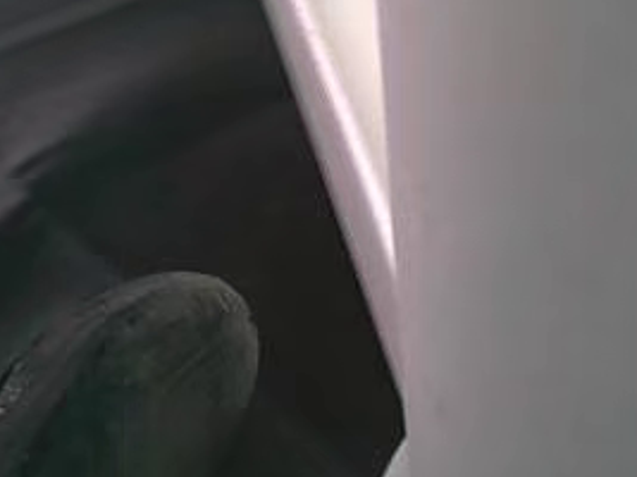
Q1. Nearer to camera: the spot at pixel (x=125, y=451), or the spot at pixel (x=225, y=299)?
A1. the spot at pixel (x=125, y=451)

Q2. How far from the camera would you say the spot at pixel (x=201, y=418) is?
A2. 8.8 centimeters

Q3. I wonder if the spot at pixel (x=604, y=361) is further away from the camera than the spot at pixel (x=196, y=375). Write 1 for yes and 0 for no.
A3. 0

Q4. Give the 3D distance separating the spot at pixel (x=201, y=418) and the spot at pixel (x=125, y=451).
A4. 1.5 centimeters

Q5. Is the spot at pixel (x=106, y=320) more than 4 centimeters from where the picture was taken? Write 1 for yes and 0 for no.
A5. 1

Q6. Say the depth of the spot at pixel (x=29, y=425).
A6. 6.8 centimeters

